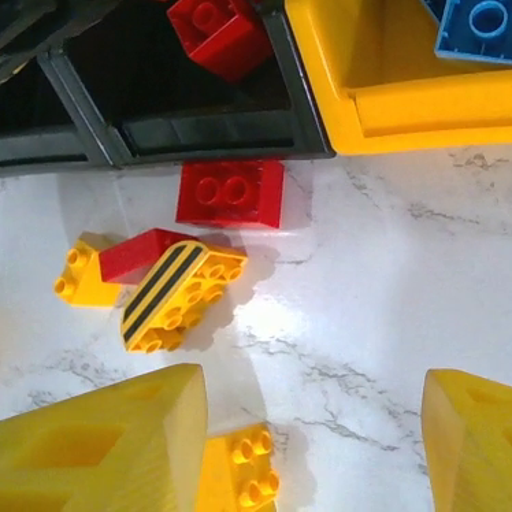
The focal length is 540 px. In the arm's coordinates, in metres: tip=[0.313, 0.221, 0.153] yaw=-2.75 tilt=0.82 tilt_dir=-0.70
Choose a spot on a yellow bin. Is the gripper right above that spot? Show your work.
Yellow bin: at (490, 107)
Spot straight below the gripper: (470, 365)
Error right in the picture: about 0.021 m
Error up in the picture: about 0.090 m
Picture right, in the arm's axes = (cos(yaw), sin(yaw)) = (cos(-2.75), sin(-2.75)) = (-0.924, -0.382)
Picture up, in the arm's axes = (-sin(yaw), cos(yaw)) = (0.382, -0.924)
Move = error right * picture right + error up * picture up = 0.021 * (-0.924, -0.382) + 0.090 * (0.382, -0.924) = (0.015, -0.091) m
New position = tip + move = (0.313, 0.221) + (0.015, -0.091) = (0.328, 0.130) m
Length of the move = sqrt(0.015^2 + (-0.091)^2) = 0.092 m
Lined up (within 0.02 m)? 0.092 >= 0.02, so no
